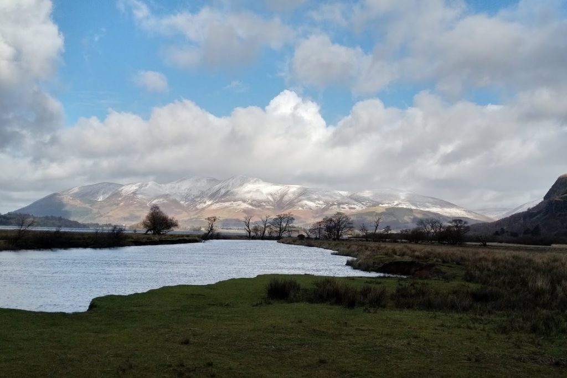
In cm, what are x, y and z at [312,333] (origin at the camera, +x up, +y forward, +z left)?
(-486, 1401, -96)

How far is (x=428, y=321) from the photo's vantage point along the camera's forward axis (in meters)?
16.4

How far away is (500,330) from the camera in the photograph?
1485 cm

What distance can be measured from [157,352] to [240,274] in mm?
29950

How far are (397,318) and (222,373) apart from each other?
30.2 ft

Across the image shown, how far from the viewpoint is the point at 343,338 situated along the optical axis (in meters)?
13.3

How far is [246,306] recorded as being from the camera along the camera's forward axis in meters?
19.2

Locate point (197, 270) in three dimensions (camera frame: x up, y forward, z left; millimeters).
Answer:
(-8667, 44312, 9110)

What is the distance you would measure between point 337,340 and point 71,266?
4217 cm

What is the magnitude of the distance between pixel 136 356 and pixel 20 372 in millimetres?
2617

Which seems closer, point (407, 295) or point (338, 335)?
point (338, 335)

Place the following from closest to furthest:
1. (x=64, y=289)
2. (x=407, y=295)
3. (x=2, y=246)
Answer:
(x=407, y=295), (x=64, y=289), (x=2, y=246)

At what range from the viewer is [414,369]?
10.3m

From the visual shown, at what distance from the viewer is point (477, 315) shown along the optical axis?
18.2 m

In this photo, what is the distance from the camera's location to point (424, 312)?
18.8 m

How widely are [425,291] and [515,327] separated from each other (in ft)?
28.3

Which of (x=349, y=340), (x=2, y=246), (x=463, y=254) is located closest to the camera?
(x=349, y=340)

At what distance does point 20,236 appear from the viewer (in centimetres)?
7956

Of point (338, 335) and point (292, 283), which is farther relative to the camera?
point (292, 283)

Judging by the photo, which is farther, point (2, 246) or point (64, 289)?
point (2, 246)

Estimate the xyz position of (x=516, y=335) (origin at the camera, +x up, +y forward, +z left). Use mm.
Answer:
(-4986, 14141, -7931)

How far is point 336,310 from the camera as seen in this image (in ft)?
60.7

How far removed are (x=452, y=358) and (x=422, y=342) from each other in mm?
1544
